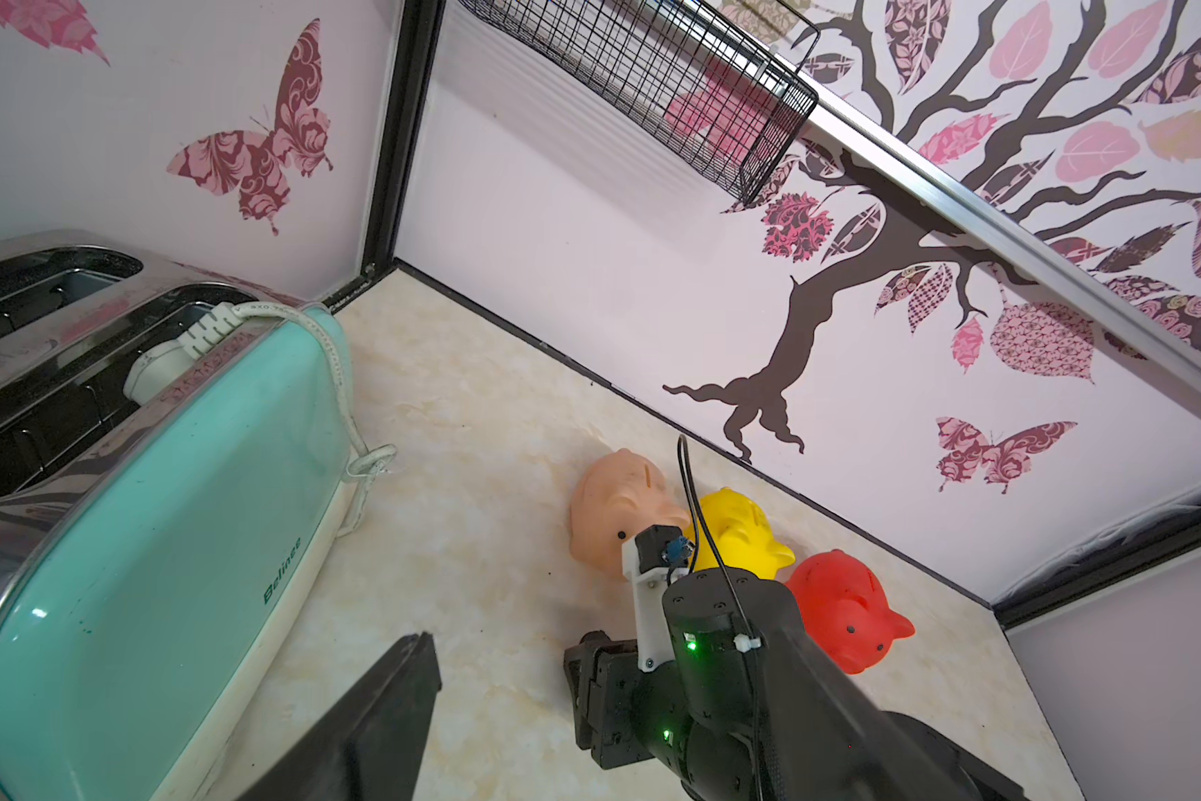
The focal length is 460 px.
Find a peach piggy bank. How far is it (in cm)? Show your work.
Location: (622, 500)
Endpoints: (570, 550), (664, 477)
Span in pixels = √((664 - 570)² + (550 - 477)²) = 119 px
Actual span ≈ 11.6 cm
Depth = focal length · actual span / span in pixels = 460 · 11.6 / 119 = 44.8 cm
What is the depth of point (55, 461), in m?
0.202
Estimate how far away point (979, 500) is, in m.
0.753
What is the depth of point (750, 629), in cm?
23.2
